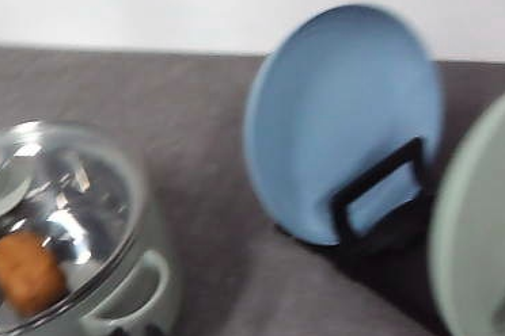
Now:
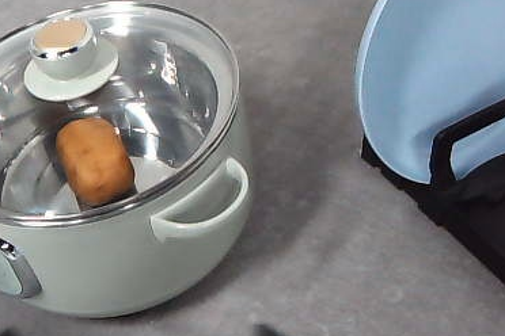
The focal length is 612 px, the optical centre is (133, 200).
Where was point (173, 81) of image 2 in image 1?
[87, 188]
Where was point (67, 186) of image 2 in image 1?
[5, 300]
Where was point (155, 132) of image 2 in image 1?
[84, 235]
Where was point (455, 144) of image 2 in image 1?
[350, 205]
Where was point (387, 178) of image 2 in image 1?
[302, 245]
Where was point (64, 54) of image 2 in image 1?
out of view
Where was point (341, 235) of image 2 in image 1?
[270, 305]
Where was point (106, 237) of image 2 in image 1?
out of view
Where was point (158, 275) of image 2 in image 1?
out of view
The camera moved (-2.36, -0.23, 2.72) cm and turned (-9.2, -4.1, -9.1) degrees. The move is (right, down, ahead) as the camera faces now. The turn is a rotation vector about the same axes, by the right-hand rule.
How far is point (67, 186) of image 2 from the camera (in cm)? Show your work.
Match in image 1: (5, 300)
Lens distortion: small
With the camera's turn undone = (5, 300) rotated by (9.2, 4.1, 9.1) degrees = (45, 183)
Disparity in x = 45 - 67 = -22 px
Pixels from centre = 45 - 133 = -88 px
Depth = (focal length · move right - pixels from centre · move ahead) / disparity = (612 · (-2.36) - (-88) · 2.72) / (-22) = (-1444.32 - (-239.36)) / (-22) = -1204.96 / (-22) = 54.8 cm
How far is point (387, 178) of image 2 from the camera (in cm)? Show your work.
Match in image 1: (302, 245)
Lens distortion: small
With the camera's turn undone = (302, 245) rotated by (9.2, 4.1, 9.1) degrees = (348, 177)
Disparity in x = 348 - 387 = -39 px
Pixels from centre = 348 - 133 = 215 px
Depth = (focal length · move right - pixels from centre · move ahead) / disparity = (612 · (-2.36) - 215 · 2.72) / (-39) = (-1444.32 - 584.8) / (-39) = -2029.12 / (-39) = 52.0 cm
